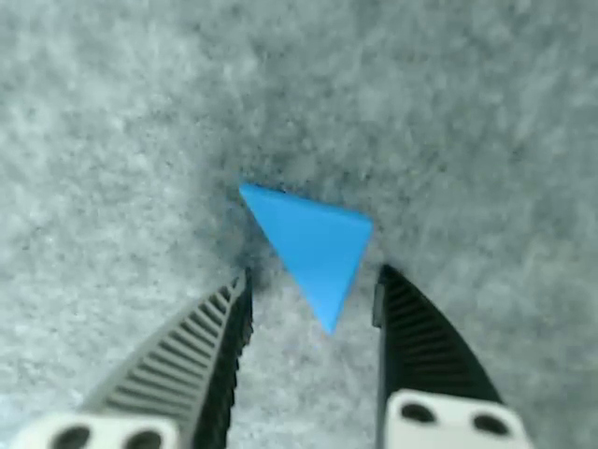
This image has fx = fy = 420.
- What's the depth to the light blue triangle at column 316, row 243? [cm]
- The depth is 11.9 centimetres.
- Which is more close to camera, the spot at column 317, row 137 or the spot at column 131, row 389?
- The spot at column 131, row 389 sits closer.
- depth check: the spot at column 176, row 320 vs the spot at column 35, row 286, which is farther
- That would be the spot at column 35, row 286.
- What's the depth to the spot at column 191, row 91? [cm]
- Depth: 11.0 centimetres.
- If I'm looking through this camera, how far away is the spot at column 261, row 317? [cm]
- 13.3 centimetres.
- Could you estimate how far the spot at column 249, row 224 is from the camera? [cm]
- About 12.4 centimetres from the camera.
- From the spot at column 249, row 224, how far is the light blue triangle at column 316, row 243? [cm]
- They're about 2.0 centimetres apart.
